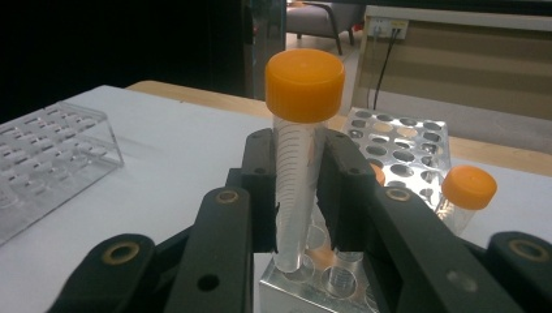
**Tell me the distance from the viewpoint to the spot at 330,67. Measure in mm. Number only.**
64

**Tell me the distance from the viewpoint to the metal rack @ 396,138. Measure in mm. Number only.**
274

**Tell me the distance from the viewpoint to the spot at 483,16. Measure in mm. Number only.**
1108

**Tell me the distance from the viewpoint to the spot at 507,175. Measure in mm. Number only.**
351

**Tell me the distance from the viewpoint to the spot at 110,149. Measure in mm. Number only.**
335

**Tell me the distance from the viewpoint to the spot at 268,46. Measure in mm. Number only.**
1779

